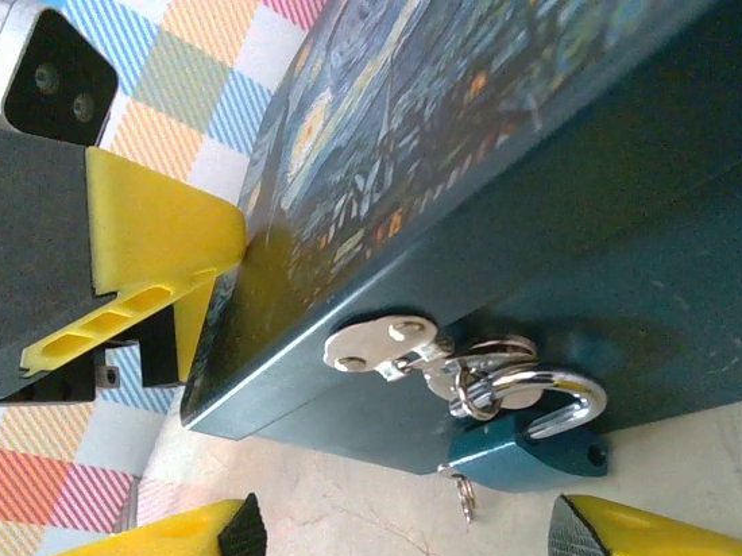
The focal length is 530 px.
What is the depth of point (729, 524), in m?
0.09
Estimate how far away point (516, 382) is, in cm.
9.2
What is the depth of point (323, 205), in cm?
9.8
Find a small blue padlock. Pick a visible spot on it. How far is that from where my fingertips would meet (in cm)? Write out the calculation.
Where the fingertips would meet: pixel (404, 525), depth ≈ 9.3 cm
Small blue padlock: pixel (497, 455), depth ≈ 11.1 cm
Ahead = object depth - fingertip depth = 11.1 - 9.3 = 1.8 cm
Right of the fingertips ≈ 2.0 cm
Down from the fingertips ≈ -0.8 cm
Straight-line distance = sqrt(ahead^2 + right^2 + down^2) = sqrt(1.8^2 + 2.0^2 + (-0.8)^2) = 2.8 cm
